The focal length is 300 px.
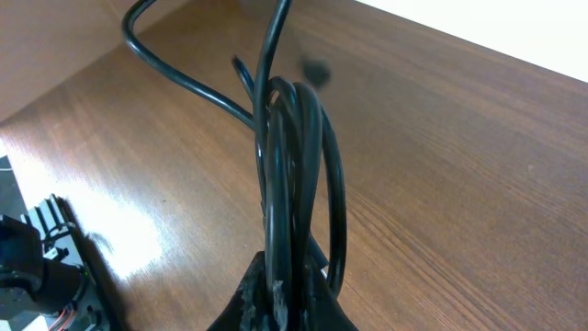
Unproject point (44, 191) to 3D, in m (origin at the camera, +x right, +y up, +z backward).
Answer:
(-0.473, -0.053, -0.566)

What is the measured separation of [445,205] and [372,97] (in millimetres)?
227

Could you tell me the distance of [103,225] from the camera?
498 mm

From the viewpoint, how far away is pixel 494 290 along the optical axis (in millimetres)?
345

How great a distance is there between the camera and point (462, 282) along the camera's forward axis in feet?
1.166

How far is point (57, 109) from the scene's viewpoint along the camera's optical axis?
2.290 feet

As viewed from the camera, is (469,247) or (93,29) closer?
(469,247)

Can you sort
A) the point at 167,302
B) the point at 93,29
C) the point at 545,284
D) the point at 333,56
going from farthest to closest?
the point at 93,29
the point at 333,56
the point at 167,302
the point at 545,284

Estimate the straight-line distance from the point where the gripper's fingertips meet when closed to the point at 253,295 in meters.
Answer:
0.030

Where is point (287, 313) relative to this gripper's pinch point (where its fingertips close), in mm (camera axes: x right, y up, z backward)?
(-1, -1, 23)

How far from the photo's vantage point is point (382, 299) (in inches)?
14.28

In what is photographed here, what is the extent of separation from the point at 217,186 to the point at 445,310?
364mm

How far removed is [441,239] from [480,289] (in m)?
0.068

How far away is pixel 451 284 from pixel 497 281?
0.169ft

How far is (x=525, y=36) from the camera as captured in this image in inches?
19.38

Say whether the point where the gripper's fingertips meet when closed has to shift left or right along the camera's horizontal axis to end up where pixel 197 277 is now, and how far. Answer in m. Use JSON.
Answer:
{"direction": "left", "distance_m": 0.134}

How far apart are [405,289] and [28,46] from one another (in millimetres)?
917

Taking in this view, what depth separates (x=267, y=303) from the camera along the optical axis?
63mm

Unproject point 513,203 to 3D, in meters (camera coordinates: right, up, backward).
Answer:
(0.294, -0.052, -0.393)

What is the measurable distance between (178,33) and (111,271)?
0.601 metres

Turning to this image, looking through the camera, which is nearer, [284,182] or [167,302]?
[284,182]

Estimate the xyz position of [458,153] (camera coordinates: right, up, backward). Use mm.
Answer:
(252, 17, -446)

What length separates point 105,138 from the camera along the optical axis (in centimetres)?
61.3

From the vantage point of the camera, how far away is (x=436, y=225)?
397 millimetres

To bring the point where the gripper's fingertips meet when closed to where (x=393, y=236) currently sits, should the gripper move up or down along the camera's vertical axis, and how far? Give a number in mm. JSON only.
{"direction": "down", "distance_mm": 63}

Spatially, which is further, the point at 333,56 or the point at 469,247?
the point at 333,56

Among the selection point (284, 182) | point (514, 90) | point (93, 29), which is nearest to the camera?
point (284, 182)
